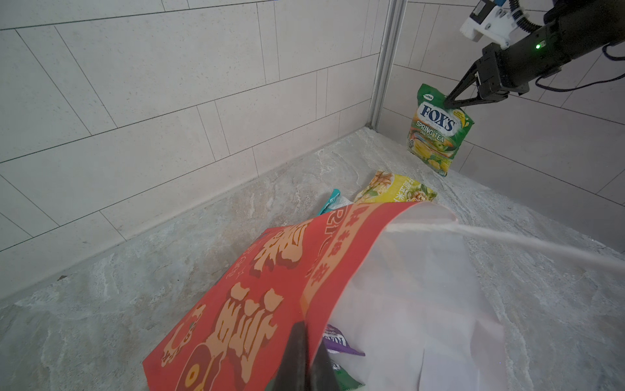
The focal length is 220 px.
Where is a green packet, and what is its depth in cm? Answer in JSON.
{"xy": [439, 126], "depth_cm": 47.2}
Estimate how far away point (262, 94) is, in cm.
49.9
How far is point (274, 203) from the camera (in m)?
0.496
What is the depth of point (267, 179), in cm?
55.1
